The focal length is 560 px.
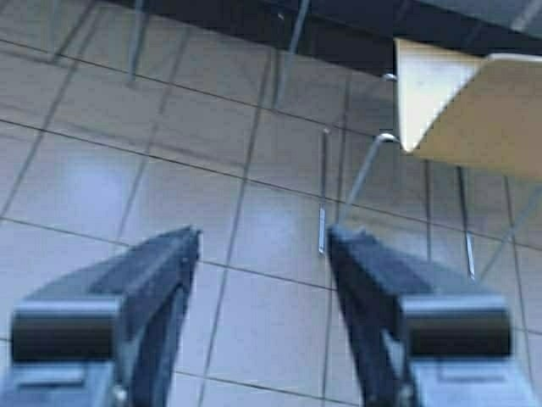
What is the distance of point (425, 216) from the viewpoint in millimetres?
1665

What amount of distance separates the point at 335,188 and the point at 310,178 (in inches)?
3.18

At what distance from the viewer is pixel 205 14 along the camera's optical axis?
1.863 m

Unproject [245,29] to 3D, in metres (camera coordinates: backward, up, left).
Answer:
(-1.872, 0.643, 0.098)

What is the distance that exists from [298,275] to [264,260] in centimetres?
10.0

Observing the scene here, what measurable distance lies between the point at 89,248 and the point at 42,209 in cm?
15.9

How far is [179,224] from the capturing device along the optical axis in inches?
58.52

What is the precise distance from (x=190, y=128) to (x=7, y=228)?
563mm

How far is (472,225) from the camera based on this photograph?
1.704 m

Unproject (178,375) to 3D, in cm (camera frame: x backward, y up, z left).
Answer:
(-129.5, -35.9, 22.3)

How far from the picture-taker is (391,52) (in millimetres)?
1996

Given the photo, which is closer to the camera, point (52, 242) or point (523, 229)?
point (52, 242)

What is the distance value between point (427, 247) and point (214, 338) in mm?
678

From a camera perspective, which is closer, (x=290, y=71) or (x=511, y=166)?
(x=511, y=166)

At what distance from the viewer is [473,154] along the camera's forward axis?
1.156 meters

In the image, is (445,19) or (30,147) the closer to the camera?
(30,147)

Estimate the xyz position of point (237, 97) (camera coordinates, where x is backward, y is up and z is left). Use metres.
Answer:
(-1.719, 0.378, 0.113)

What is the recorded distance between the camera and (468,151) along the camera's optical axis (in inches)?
45.04

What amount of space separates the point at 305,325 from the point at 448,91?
0.677 meters

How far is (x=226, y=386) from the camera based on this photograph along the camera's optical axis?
1.321 metres

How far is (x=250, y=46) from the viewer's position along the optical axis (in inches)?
72.49
